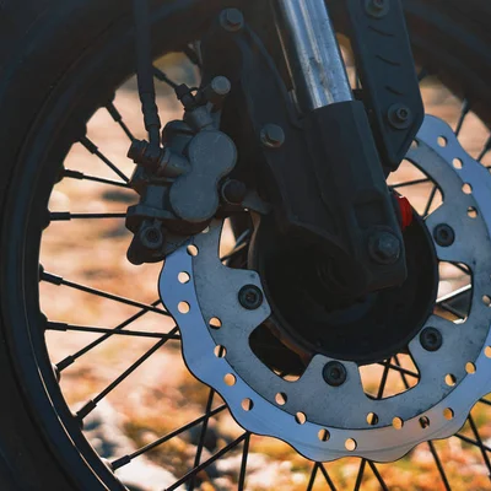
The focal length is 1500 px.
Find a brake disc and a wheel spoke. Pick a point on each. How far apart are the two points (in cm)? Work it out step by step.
Brake disc: pixel (346, 406), depth: about 106.6 cm
Wheel spoke: pixel (109, 332), depth: about 112.9 cm
Offset across the image: about 18.2 cm
Depth offset = 112.9 - 106.6 = 6.3 cm
Straight-line distance = sqrt(offset across the image^2 + depth offset^2) = sqrt(18.2^2 + 6.3^2) = 19.3 cm
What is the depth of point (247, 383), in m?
1.04
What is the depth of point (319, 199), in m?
1.03
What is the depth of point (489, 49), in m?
1.18
